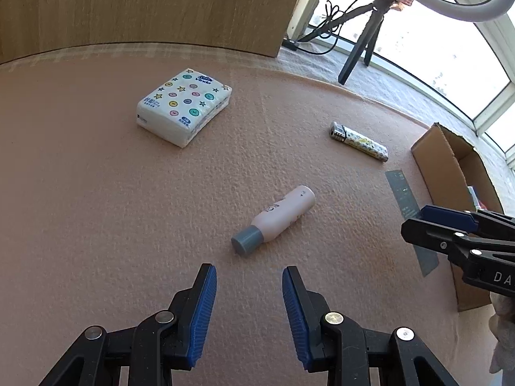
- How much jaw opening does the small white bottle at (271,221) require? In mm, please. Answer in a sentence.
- Edge to edge, the small white bottle at (271,221) spans 19 mm.
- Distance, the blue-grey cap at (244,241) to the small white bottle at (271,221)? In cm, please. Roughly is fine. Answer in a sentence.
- The actual distance between the blue-grey cap at (244,241) and the small white bottle at (271,221) is close to 2 cm.
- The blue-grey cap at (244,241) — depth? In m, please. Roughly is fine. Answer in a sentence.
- The camera sees the blue-grey cap at (244,241) at a depth of 0.15 m.
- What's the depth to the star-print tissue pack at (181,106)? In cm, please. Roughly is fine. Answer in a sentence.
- The camera is separated from the star-print tissue pack at (181,106) by 18 cm.
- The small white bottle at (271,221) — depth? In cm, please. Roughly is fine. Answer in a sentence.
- The depth of the small white bottle at (271,221) is 16 cm.
